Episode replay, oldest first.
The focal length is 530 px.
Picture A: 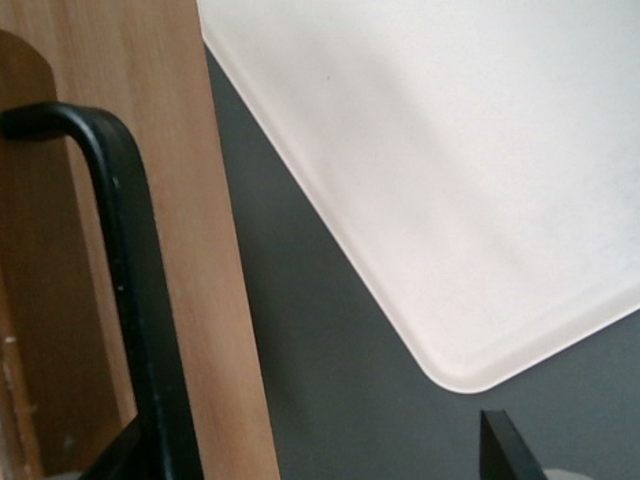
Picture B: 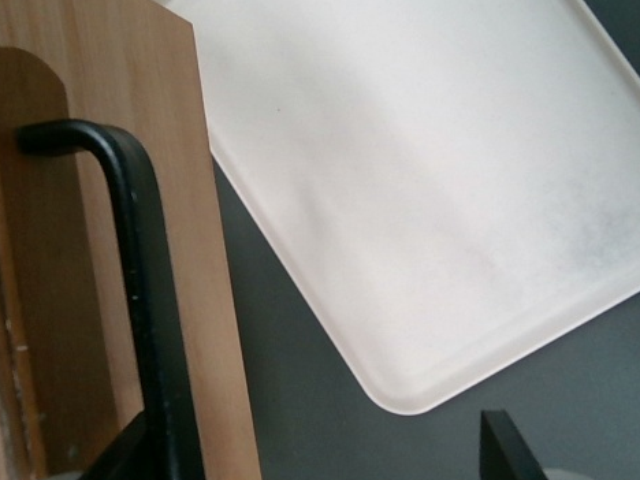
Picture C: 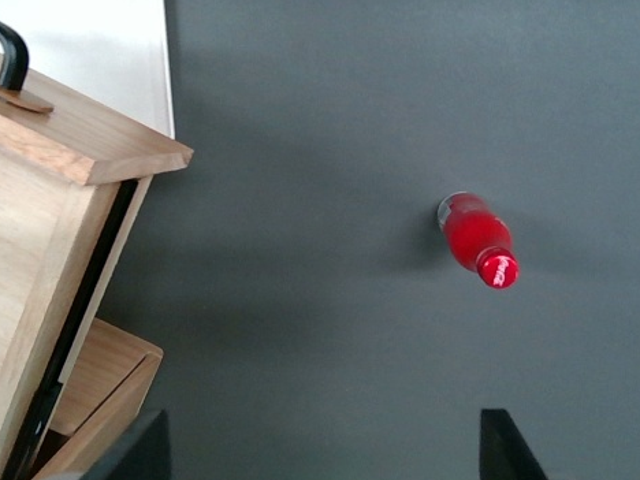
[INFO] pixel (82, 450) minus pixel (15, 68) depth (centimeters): 16
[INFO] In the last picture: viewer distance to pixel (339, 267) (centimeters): 59
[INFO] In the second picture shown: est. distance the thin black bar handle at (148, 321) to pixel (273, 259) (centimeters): 29
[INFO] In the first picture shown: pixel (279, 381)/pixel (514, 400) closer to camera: pixel (514, 400)
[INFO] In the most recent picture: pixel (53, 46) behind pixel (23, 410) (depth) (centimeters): 19
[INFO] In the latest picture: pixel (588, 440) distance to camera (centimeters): 61
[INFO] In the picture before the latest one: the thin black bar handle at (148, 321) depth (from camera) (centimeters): 13
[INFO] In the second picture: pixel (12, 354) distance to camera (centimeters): 13
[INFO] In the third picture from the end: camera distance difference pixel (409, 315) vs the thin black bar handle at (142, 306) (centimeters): 26
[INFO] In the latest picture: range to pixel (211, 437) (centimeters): 66
